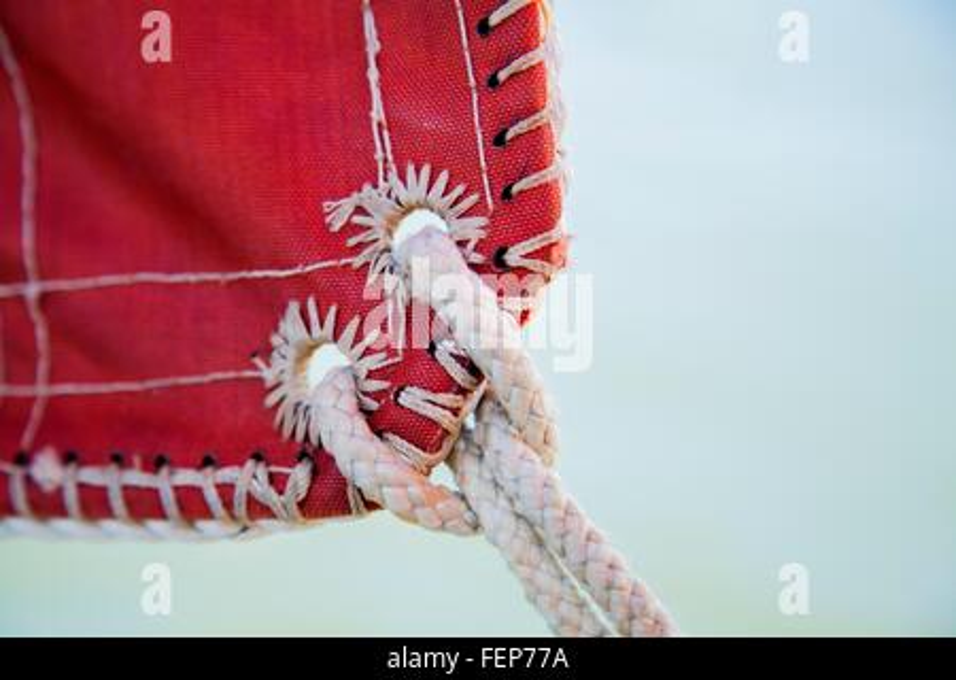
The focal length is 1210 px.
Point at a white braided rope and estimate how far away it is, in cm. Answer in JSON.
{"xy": [493, 466], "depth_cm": 21.8}
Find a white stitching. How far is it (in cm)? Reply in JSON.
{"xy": [300, 353], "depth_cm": 22.4}
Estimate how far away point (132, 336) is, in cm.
22.6
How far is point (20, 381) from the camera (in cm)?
21.9
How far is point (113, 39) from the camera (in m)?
0.224
